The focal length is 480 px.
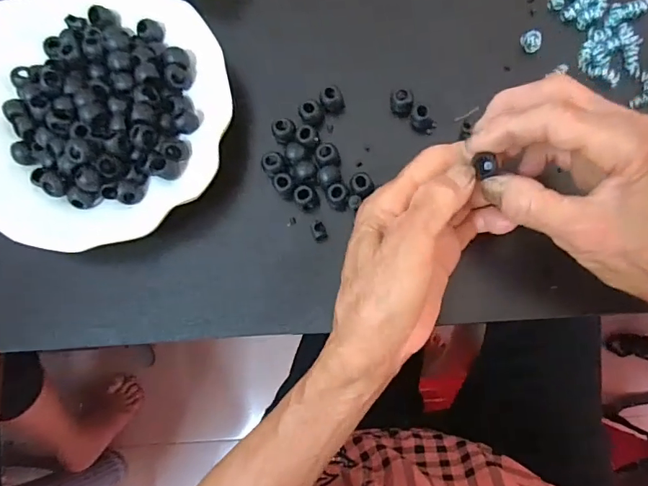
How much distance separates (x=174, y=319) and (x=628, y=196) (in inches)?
12.23

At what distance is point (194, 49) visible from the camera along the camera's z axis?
0.344 metres

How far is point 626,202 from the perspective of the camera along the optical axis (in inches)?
7.97

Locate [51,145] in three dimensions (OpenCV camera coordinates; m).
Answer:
(-0.163, -0.057, 0.324)

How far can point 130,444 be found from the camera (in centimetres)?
107.5

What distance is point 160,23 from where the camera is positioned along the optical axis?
1.142 ft

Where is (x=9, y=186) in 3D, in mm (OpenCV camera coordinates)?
(-194, -33, 335)

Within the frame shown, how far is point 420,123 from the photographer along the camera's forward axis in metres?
0.316

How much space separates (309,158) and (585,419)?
384 mm

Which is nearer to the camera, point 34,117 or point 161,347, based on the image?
point 34,117

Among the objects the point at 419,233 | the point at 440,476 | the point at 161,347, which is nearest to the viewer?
the point at 419,233

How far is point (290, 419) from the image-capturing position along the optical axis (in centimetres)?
26.6

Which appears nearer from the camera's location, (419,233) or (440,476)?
(419,233)

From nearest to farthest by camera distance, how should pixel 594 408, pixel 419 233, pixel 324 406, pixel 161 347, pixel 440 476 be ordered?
1. pixel 419 233
2. pixel 324 406
3. pixel 440 476
4. pixel 594 408
5. pixel 161 347

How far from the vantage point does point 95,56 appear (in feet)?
1.114

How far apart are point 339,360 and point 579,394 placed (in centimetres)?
34.7

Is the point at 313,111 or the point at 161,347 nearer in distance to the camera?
the point at 313,111

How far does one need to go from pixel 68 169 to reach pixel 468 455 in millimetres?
354

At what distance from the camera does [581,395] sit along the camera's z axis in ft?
1.481

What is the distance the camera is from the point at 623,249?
20.2 centimetres

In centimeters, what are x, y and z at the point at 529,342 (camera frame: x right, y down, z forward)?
(22.6, 10.9, 48.7)

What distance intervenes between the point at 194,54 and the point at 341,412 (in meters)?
0.250

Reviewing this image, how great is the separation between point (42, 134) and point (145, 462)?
96.9cm
